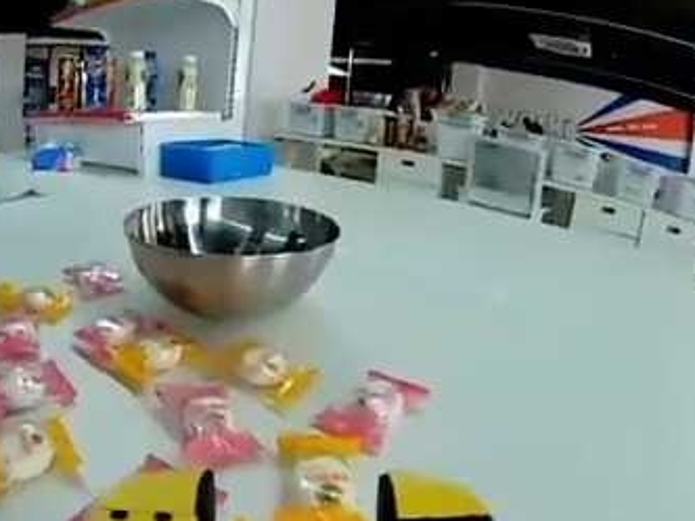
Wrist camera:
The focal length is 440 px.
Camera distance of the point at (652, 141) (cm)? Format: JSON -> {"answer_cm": 615.8}
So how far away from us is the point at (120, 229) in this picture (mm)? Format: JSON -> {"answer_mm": 625}
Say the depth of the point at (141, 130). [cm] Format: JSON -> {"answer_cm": 100.1}
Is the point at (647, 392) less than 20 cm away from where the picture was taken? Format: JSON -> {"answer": false}
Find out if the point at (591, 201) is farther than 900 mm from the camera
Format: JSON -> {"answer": true}
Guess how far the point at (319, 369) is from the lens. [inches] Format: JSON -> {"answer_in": 13.6}
